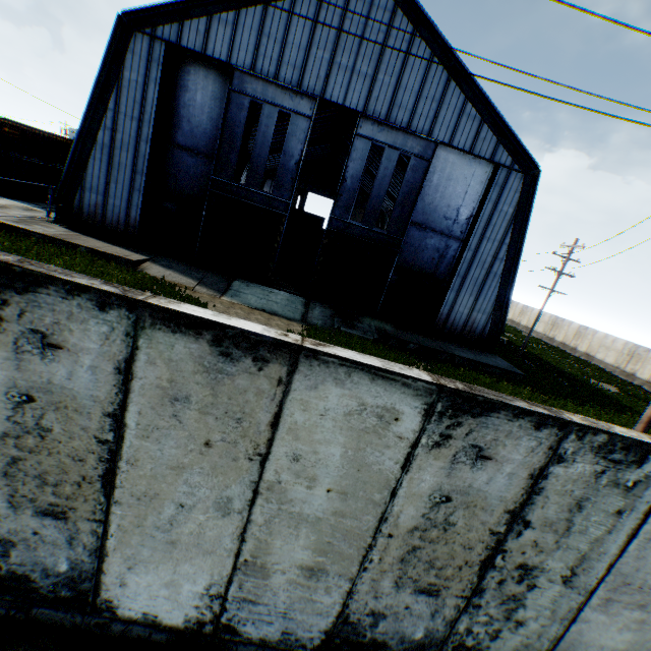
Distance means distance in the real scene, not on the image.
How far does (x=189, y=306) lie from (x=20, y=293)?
118 cm

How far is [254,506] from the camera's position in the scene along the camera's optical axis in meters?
2.99

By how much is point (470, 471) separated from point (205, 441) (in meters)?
2.36

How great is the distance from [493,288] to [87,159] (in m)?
24.7

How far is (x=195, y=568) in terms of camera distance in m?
3.18

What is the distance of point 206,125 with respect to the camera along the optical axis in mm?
18047

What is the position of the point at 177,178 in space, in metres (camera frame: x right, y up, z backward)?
(-8.53, 8.47, -18.75)

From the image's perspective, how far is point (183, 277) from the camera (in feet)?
56.5

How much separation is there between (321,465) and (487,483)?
1540 millimetres

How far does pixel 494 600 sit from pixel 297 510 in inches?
93.8

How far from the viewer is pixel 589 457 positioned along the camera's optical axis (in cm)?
294

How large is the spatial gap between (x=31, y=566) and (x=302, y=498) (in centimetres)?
271

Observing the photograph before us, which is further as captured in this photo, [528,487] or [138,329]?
[528,487]

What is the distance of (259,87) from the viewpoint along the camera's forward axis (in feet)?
56.0

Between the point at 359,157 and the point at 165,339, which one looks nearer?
the point at 165,339

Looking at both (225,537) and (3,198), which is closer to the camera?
(225,537)

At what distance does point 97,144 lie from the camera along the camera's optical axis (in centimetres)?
1773

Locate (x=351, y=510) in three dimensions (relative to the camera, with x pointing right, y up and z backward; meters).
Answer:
(0.24, -1.72, -3.03)

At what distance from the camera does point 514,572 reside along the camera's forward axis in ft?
10.8

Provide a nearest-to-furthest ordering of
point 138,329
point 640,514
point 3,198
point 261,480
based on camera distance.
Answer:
point 138,329 → point 261,480 → point 640,514 → point 3,198

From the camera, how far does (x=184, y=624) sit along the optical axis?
11.1 ft

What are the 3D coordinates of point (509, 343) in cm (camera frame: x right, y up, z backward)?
(1817, -176, -3222)

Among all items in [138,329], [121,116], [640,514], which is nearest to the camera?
[138,329]
